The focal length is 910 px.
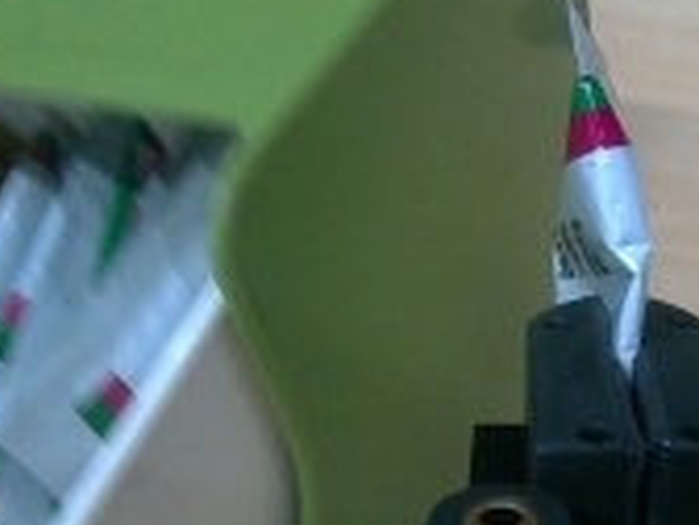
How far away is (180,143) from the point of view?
0.579 feet

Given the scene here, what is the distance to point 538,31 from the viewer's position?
195 mm

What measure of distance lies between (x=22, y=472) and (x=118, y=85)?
0.059 m

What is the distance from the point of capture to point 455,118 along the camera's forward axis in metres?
0.164

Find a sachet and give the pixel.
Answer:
(588, 210)

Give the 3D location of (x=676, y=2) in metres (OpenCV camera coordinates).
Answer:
(0.129, -0.103, 0.349)

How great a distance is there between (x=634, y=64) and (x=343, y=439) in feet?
0.765

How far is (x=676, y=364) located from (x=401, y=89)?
7.3 cm

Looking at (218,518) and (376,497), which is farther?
(376,497)

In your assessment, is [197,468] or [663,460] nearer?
[663,460]

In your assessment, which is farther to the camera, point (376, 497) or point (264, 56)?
point (376, 497)

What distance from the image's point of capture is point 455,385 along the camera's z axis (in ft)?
0.599

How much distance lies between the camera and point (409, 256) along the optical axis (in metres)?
0.157

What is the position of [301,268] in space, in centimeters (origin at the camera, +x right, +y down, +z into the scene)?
(-0.6, 0.1, 12.9)

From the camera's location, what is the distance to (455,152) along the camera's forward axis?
0.546ft

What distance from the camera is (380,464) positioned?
159 mm

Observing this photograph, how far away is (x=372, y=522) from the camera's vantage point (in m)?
0.160

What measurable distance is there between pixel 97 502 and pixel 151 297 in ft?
0.127
